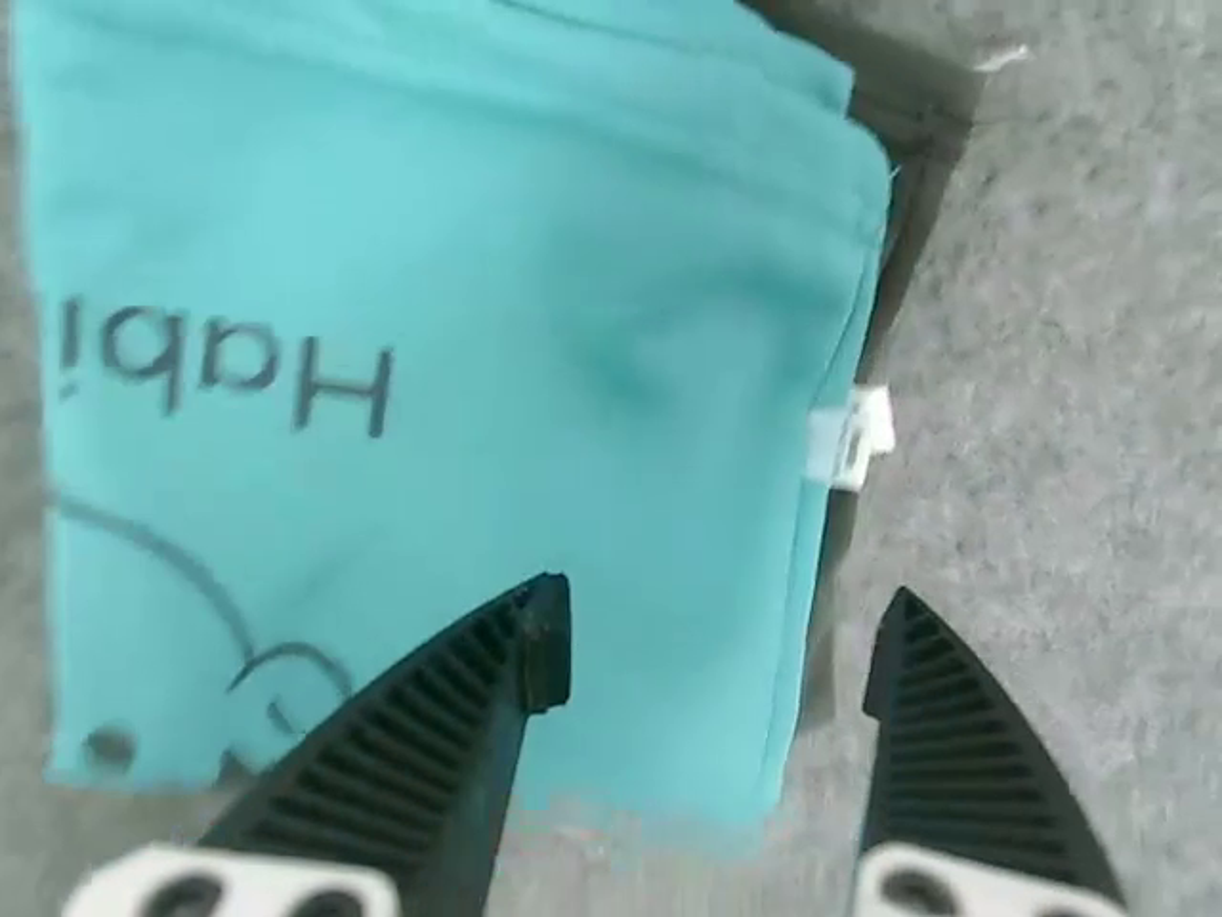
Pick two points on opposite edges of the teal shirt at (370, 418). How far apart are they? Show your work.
Real size: about 14.9 cm
Edge pixels: (44, 418), (844, 418)
Apparent size = 844 - 44 = 800 px
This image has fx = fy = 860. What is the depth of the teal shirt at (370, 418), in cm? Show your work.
Distance = focal length * real size / apparent size = 860 * 14.9 / 800 = 16.0 cm
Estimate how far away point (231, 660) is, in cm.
16.9
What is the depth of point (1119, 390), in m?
0.22
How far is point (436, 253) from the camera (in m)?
0.16
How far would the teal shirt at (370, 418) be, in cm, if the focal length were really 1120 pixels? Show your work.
Distance = focal length * real size / apparent size = 1120 * 14.9 / 800 = 20.9 cm
